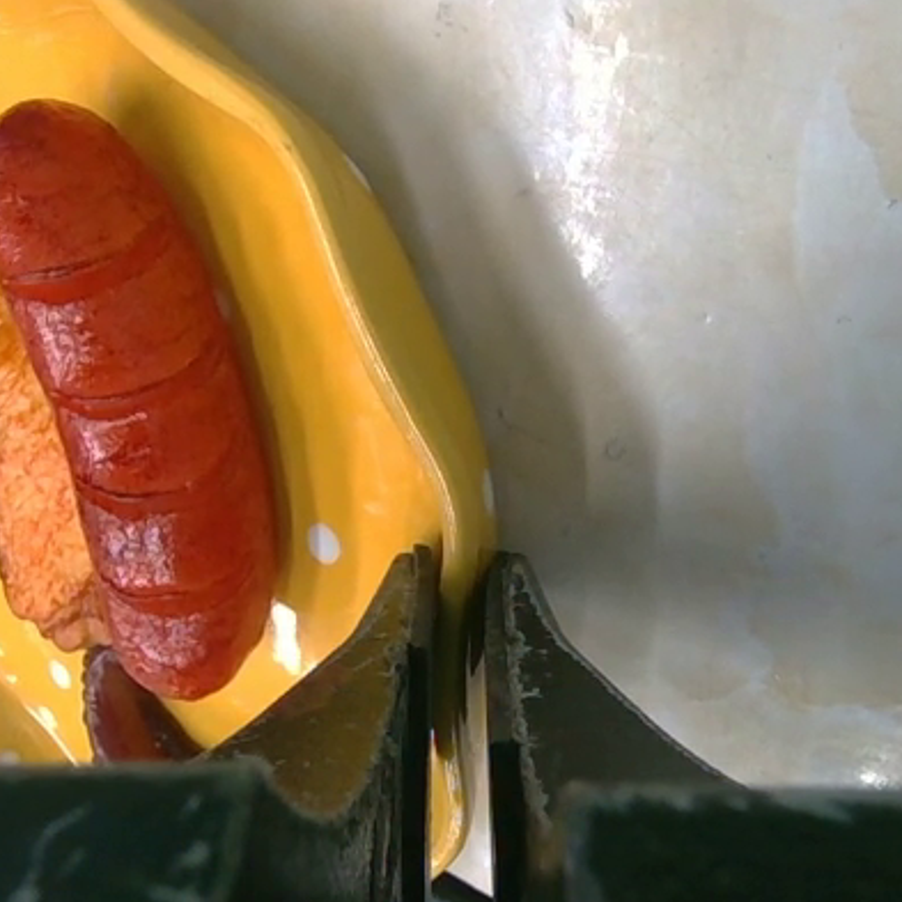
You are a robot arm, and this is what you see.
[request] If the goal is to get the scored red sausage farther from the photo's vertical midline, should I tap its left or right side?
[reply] right
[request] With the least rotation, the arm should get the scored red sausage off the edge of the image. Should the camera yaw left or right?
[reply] right
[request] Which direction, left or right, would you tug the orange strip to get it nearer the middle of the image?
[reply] right
